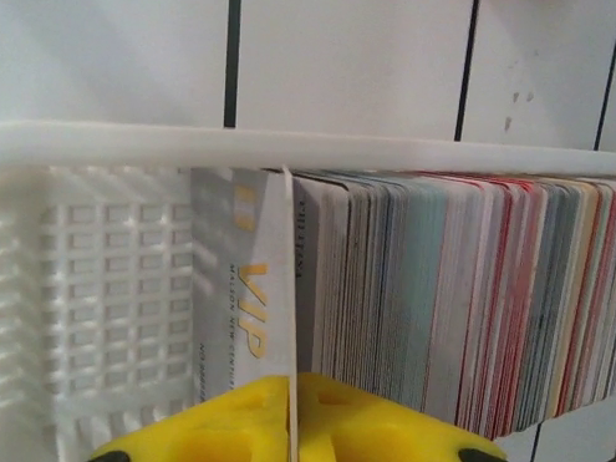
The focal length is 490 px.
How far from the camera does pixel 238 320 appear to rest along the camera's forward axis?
12.8 centimetres

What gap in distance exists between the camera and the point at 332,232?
108mm

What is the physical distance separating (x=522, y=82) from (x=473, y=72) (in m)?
0.030

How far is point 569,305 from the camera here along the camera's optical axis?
0.550ft

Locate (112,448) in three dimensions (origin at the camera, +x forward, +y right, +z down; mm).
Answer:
(65, -26, 29)

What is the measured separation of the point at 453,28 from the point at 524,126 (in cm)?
6.2

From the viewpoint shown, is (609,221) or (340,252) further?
(609,221)

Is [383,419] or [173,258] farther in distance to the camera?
[173,258]

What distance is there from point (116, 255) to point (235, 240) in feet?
0.127

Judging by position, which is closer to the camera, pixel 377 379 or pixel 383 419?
pixel 383 419

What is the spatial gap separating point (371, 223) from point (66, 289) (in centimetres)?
8.6

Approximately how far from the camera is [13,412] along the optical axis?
13.4cm

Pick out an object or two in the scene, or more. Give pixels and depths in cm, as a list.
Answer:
- white tray (69,145): 9.0 cm
- credit cards (479,288): 13.9 cm

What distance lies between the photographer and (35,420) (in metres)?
0.138

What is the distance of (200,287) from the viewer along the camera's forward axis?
0.479 ft

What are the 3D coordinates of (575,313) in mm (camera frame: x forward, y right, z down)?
(171, 90, 28)

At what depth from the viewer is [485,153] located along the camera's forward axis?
152 mm

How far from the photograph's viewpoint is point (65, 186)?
0.416ft
